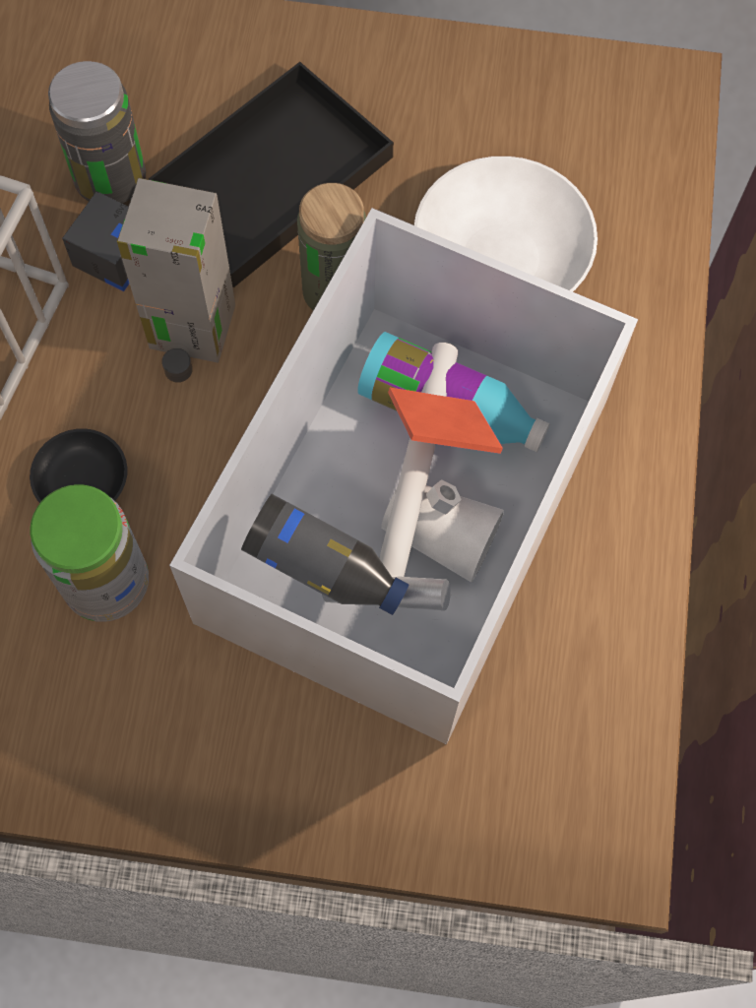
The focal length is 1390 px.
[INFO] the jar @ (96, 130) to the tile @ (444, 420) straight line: 0.45 meters.
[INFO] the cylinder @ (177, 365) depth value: 1.36 meters.
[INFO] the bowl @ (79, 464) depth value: 1.34 meters.
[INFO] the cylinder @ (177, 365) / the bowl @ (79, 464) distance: 0.14 meters.
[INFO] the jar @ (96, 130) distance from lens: 1.34 meters.
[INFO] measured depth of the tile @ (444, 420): 1.24 meters.
